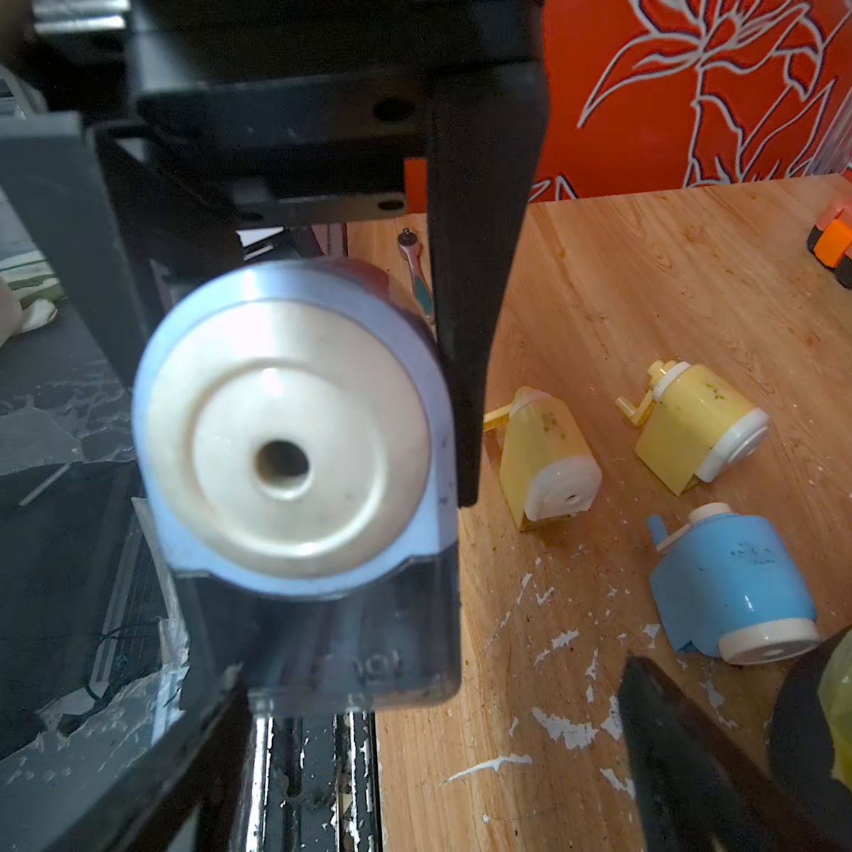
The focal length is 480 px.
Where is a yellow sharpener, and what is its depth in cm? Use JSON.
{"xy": [550, 471], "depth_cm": 30.2}
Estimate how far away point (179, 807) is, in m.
0.071
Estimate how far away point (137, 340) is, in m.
0.090
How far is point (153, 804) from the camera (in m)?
0.065
